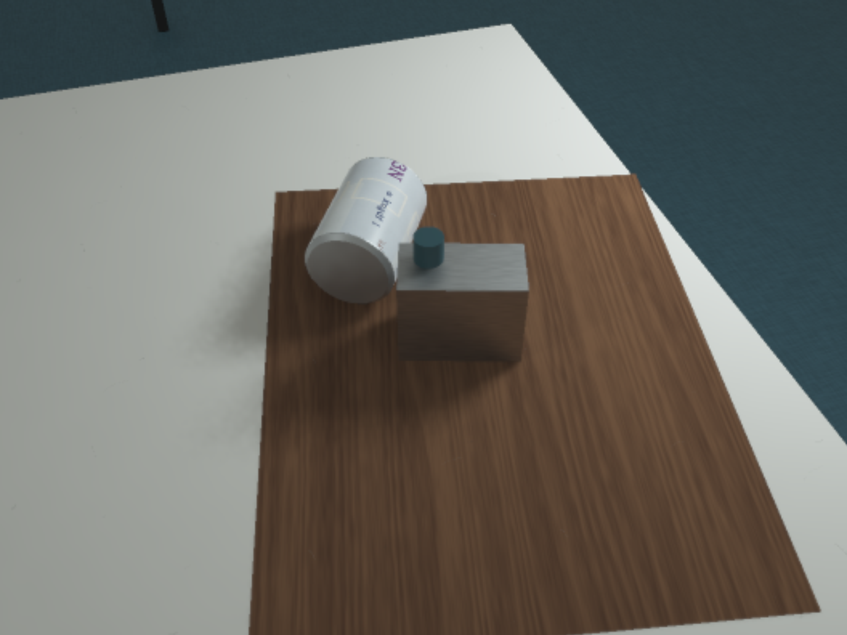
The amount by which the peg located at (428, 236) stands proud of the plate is 2.1 centimeters.
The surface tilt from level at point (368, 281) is 90 degrees.
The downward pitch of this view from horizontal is 46 degrees.
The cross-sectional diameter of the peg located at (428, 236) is 2.3 centimeters.
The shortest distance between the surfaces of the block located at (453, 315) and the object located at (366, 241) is 0.5 centimeters.
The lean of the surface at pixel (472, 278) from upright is 90 degrees.
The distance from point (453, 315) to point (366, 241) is 9.0 centimeters.
